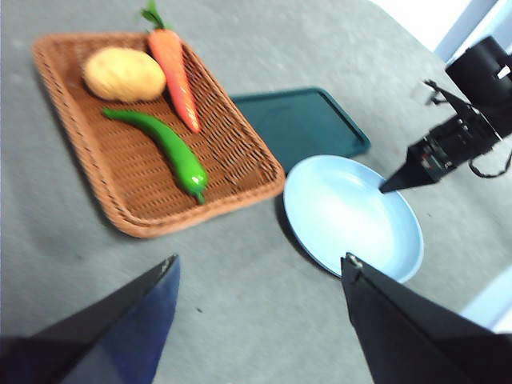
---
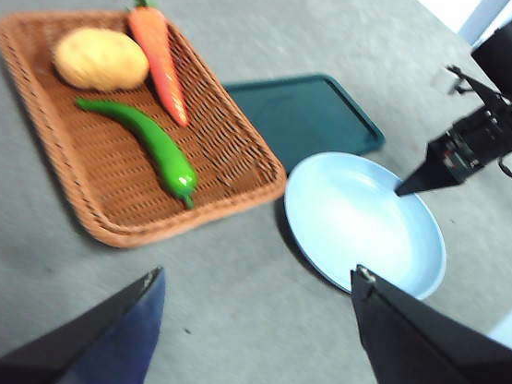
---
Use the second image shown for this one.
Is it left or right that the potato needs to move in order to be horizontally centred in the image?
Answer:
right
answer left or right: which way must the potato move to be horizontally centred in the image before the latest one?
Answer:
right
